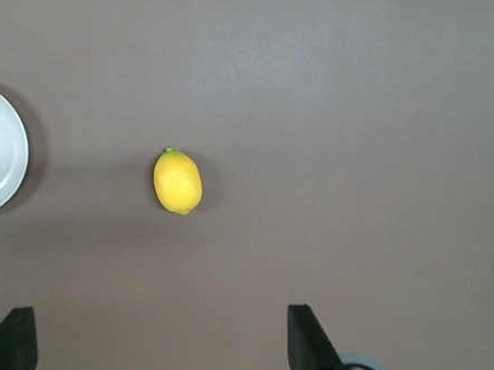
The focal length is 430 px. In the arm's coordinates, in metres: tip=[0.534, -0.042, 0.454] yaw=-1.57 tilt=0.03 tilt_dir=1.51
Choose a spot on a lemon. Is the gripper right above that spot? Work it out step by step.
Lemon: pixel (177, 178)
Spot straight below the gripper: (188, 166)
Gap right in the picture ≈ -0.014 m
Gap up in the picture ≈ -0.015 m
Picture right, in the arm's axes = (cos(yaw), sin(yaw)) = (cos(-1.57), sin(-1.57)) = (0.001, -1.000)
Picture up, in the arm's axes = (-sin(yaw), cos(yaw)) = (1.000, 0.001)
Move = gap right × picture right + gap up × picture up = -0.014 × (0.001, -1.000) + (-0.015) × (1.000, 0.001) = (-0.015, 0.014) m
Target = tip + move = (0.534, -0.042) + (-0.015, 0.014) = (0.519, -0.028) m
Length of the move = √((-0.015)² + 0.014²) = 0.021 m
Lined up (within 0.02 m)? 0.021 ≥ 0.02, so no
